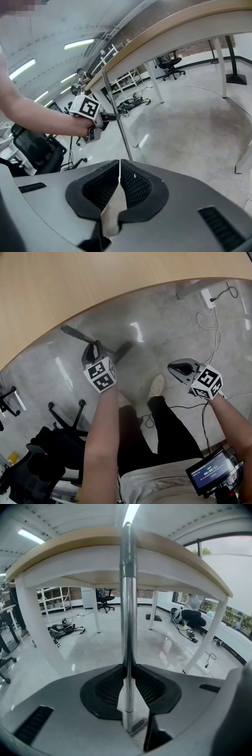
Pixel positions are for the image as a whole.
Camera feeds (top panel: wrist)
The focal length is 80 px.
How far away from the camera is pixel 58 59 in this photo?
211.1cm

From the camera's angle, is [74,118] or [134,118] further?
[134,118]

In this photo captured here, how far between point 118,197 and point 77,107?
720 millimetres

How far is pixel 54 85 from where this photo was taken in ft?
12.030

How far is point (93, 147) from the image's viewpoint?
4.261 feet

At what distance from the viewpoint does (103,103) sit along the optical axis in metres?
0.621

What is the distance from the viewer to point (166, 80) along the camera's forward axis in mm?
2014

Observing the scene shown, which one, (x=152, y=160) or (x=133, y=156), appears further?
(x=133, y=156)

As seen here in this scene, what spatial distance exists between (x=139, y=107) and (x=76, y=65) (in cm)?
468.9

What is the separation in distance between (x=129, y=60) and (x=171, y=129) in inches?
30.42

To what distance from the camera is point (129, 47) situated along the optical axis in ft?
0.629

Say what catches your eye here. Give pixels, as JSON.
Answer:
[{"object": "handle", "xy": [123, 140]}]

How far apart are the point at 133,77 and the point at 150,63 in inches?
45.85

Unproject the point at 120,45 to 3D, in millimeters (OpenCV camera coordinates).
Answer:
(-189, -3264, 2548)

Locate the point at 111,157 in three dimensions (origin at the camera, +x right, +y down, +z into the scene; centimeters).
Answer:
(-16.2, 37.2, 93.0)

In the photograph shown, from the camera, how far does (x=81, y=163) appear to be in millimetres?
1103

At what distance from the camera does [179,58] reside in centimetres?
151.2

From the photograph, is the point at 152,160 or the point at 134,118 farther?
the point at 134,118
